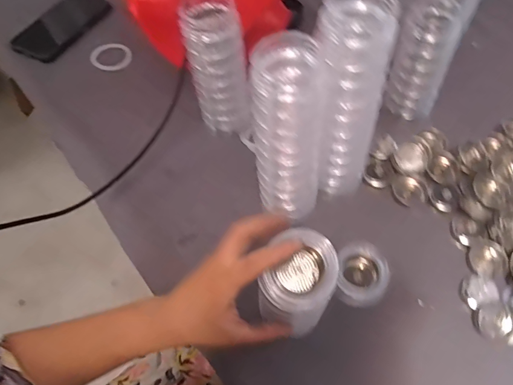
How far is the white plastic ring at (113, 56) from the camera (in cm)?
60.4
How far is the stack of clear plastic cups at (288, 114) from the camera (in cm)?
39.7
